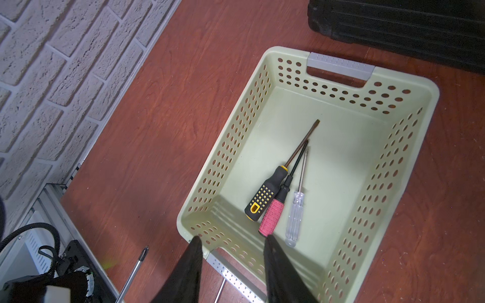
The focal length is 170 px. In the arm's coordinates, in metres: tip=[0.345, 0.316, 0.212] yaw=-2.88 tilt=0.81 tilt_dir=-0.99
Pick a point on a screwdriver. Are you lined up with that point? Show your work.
Screwdriver: pixel (255, 208)
Where the gripper would land if lowered vertically: (273, 221)
Error right in the image ≈ -0.029 m
Error up in the image ≈ 0.016 m
Image right, in the arm's axes = (cos(yaw), sin(yaw)) = (cos(-2.88), sin(-2.88)) = (-0.966, -0.259)
Image up, in the arm's axes = (-sin(yaw), cos(yaw)) = (0.259, -0.966)
Move = error right * image right + error up * image up = -0.029 * (-0.966, -0.259) + 0.016 * (0.259, -0.966) = (0.032, -0.008) m
Target = tip + move = (0.345, 0.316) + (0.032, -0.008) = (0.377, 0.308) m
Distance to move = sqrt(0.032^2 + (-0.008)^2) = 0.033 m
Lined up (within 0.02 m)? 0.033 >= 0.02, so no
